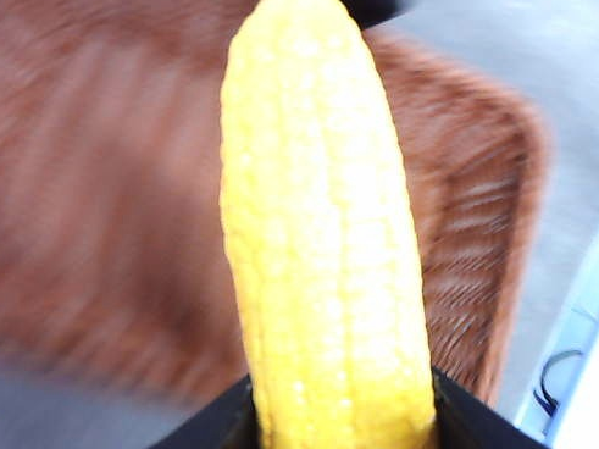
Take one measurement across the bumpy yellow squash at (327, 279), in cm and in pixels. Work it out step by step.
True size ≈ 3.6 cm
Edges: (236, 293), (420, 266)
Size in the image = √((420 - 236)² + (293 - 266)²) = 186 px
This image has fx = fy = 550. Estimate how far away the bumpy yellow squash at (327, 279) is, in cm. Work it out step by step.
Distance = focal length × true size / size in the image = 550 × 3.6 / 186 = 10.6 cm
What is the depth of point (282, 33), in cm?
9.9
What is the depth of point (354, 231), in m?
0.10
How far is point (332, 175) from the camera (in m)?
0.10
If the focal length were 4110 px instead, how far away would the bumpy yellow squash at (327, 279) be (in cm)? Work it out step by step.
Distance = focal length × true size / size in the image = 4110 × 3.6 / 186 = 79.5 cm
